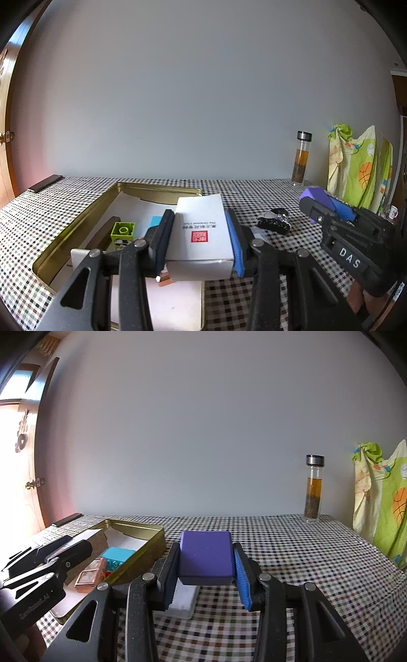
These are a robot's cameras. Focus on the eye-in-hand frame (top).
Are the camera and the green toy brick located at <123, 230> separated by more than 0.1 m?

yes

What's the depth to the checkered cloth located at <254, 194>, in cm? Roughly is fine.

about 44 cm

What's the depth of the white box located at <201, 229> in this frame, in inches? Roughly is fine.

about 4 in

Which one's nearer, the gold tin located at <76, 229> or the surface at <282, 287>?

the surface at <282, 287>

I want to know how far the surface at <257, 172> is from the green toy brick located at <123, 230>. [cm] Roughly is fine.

about 51 cm

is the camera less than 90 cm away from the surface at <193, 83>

yes

